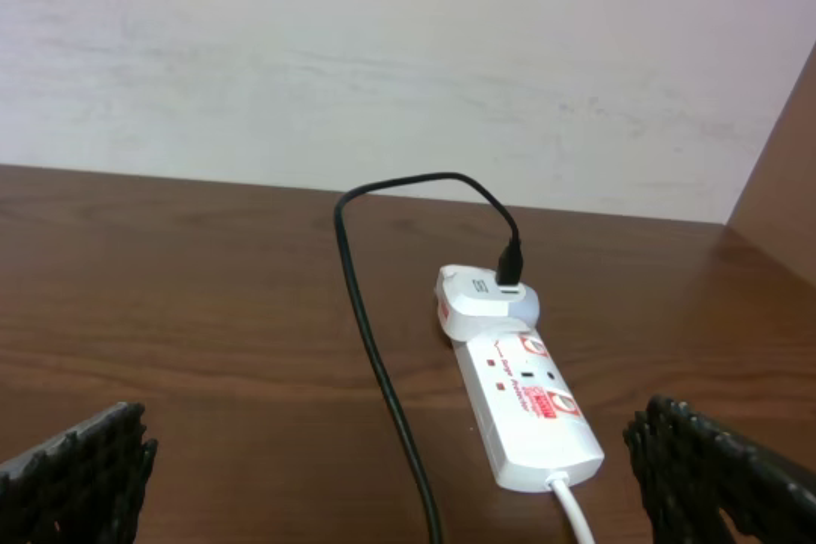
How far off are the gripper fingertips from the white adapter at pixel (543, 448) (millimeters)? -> About 215 mm.
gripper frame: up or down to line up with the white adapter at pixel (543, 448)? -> Down.
